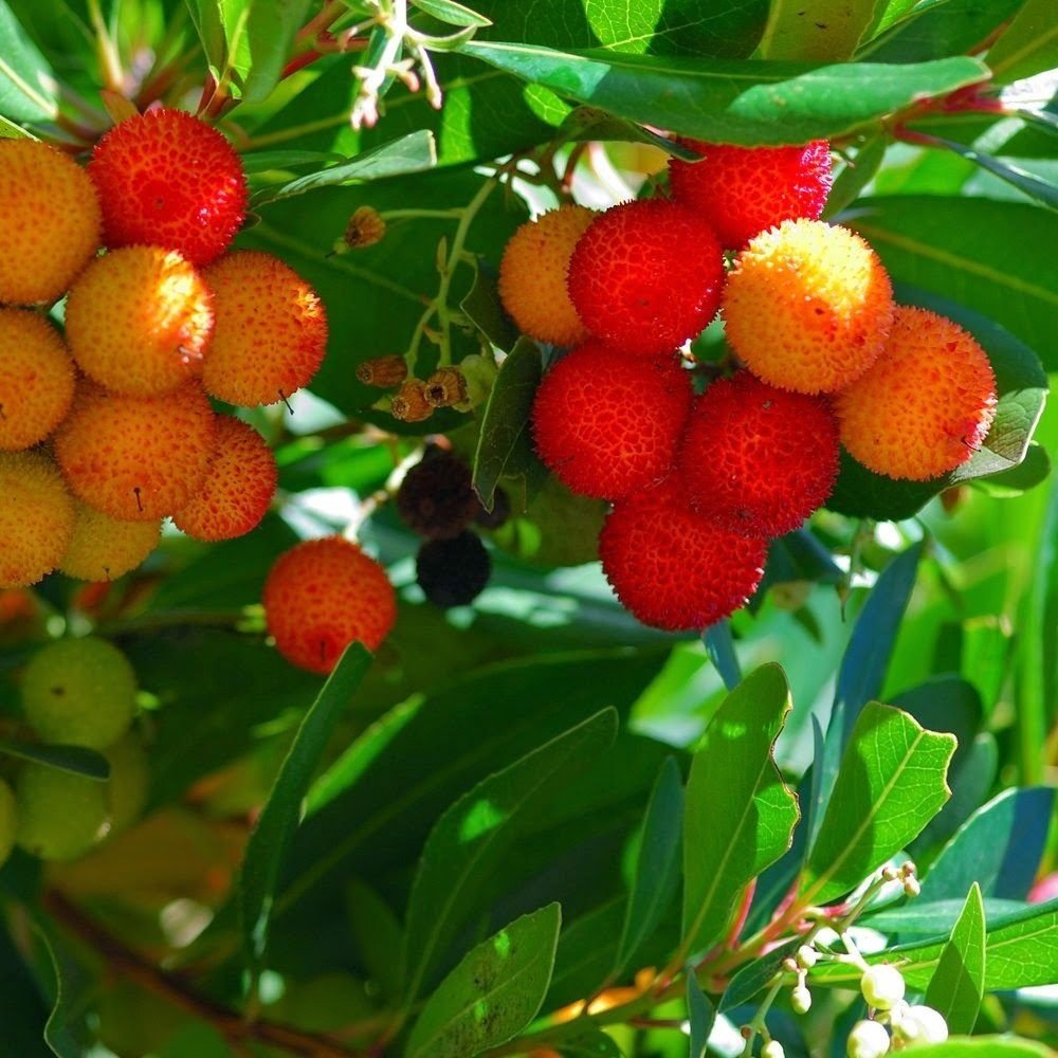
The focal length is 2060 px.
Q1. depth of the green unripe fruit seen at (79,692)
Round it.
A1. 29 centimeters.

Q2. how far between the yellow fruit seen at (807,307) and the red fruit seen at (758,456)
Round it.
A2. 2 centimeters.

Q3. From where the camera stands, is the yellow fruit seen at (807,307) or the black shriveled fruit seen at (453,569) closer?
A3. The yellow fruit.

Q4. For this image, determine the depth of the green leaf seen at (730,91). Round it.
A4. 23 centimeters.

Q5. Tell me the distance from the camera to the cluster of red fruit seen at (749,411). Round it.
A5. 25 centimeters.

